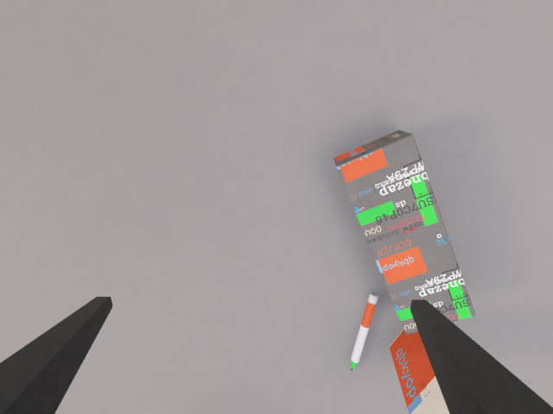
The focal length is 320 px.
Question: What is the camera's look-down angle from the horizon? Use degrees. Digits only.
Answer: 71

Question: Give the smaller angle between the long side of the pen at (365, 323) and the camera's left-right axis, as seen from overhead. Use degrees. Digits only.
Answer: 81

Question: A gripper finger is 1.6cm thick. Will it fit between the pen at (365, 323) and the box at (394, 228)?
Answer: No

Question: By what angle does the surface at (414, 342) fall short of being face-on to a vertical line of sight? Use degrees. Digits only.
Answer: 90

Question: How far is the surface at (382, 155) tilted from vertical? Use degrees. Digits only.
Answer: 90

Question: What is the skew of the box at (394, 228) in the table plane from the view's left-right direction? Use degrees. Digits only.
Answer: 65

